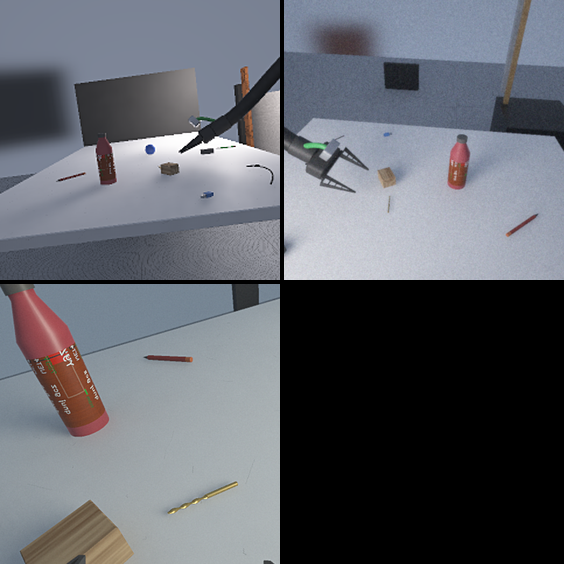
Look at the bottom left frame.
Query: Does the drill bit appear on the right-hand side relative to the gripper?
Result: yes
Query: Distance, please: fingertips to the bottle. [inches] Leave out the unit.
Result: 10.3
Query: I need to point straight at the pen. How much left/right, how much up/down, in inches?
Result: left by 0.6, up by 6.2
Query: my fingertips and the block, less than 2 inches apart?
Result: no
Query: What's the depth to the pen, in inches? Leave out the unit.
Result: 18.9
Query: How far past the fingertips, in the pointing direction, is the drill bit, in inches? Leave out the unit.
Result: 3.8
